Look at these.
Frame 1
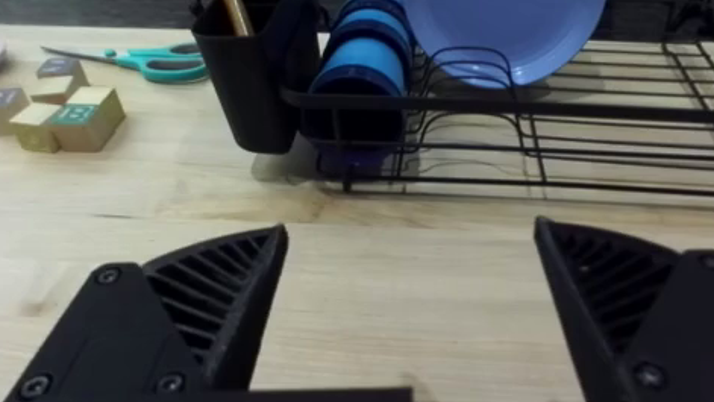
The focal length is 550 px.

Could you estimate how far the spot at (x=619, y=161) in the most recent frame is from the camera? 0.439 meters
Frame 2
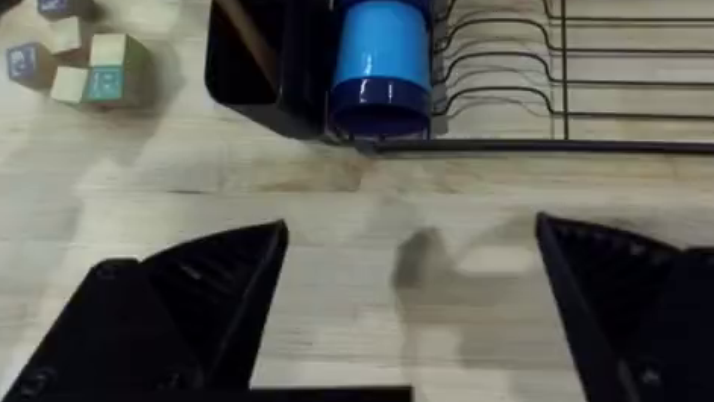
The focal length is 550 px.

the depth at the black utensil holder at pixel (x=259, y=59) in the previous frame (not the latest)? 0.362 meters
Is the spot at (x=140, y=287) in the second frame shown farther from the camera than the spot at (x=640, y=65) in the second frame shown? no
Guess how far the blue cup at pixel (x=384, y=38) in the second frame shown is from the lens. 0.383 meters
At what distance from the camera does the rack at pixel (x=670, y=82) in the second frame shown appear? 0.427 meters
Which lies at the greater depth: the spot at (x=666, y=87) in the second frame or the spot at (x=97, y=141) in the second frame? the spot at (x=97, y=141) in the second frame
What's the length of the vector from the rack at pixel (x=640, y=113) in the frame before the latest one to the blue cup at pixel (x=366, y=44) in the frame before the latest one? 0.206 meters
